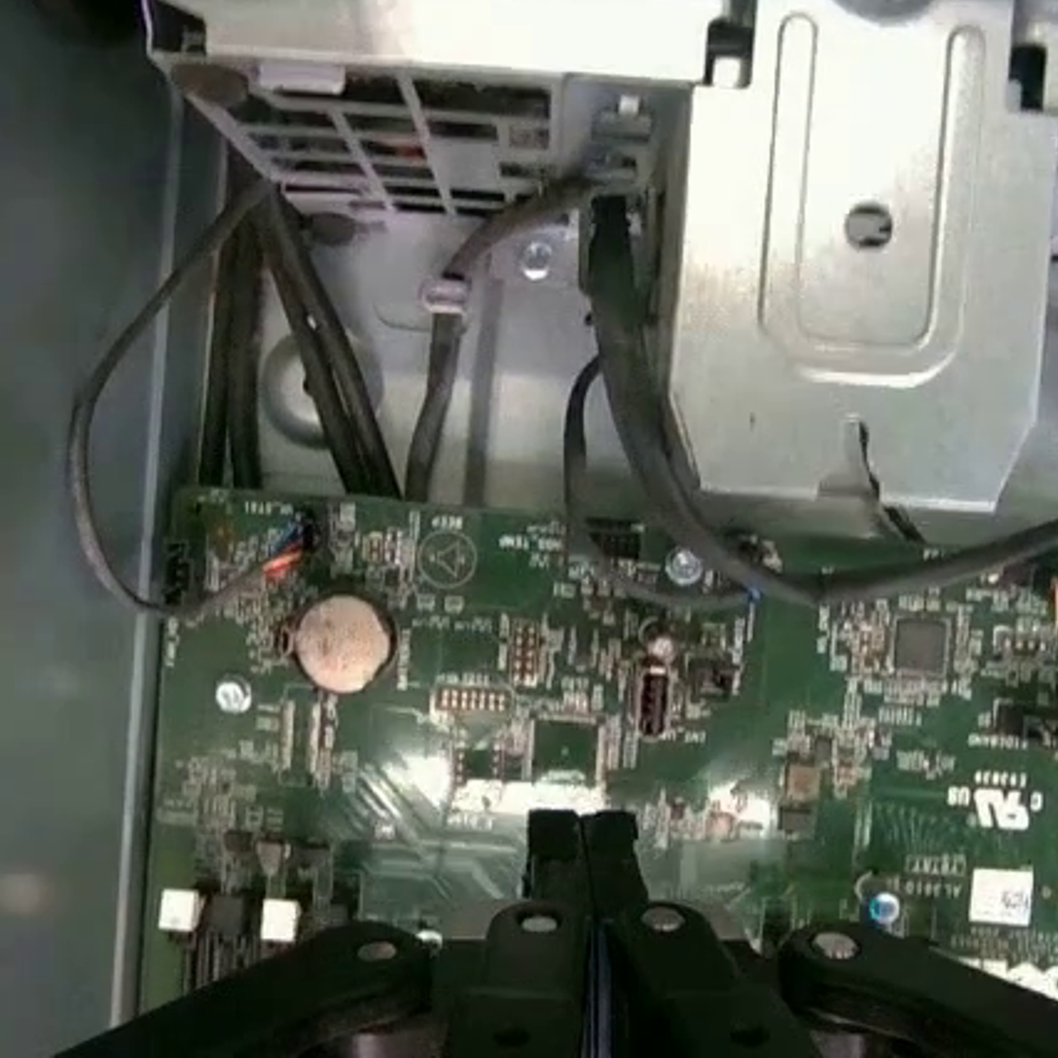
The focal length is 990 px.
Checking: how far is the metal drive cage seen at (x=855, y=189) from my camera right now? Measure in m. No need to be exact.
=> 0.13 m.
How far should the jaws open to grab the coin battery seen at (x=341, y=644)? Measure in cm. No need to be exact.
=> 2 cm.
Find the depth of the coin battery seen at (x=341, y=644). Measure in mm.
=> 205 mm.
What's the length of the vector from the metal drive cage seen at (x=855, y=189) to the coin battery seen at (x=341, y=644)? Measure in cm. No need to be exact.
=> 13 cm.
